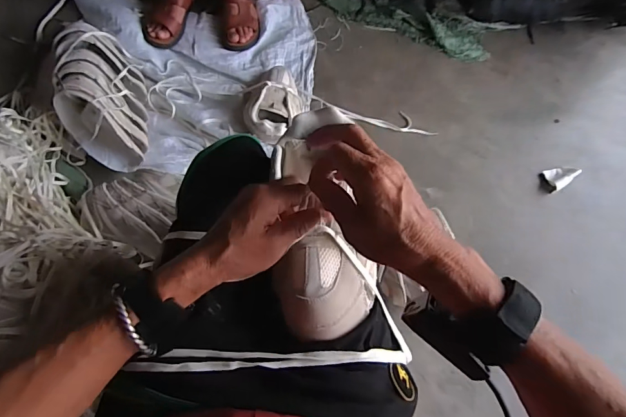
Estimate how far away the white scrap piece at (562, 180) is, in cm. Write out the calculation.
Endpoints: (538, 179), (582, 170)
Real span ≈ 13.6 cm
Span in pixels = √((582 - 538)² + (179 - 170)²) = 45 px
Focal length ≈ 390 px
Depth = focal length × real span / span in pixels = 390 × 13.6 / 45 = 117.9 cm
